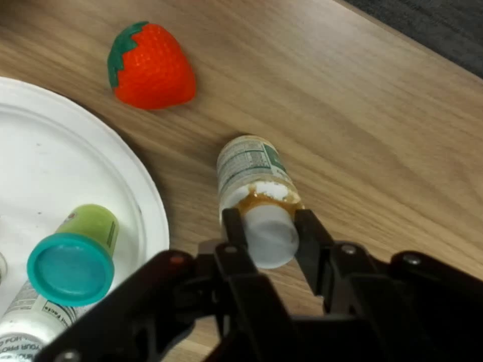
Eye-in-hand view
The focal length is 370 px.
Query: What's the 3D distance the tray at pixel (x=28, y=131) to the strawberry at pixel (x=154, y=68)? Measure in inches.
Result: 4.2
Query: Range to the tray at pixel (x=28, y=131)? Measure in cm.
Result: 24.0
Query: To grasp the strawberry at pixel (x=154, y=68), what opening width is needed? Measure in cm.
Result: 4.3
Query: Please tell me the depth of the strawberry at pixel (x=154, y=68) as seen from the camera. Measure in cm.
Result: 18.7
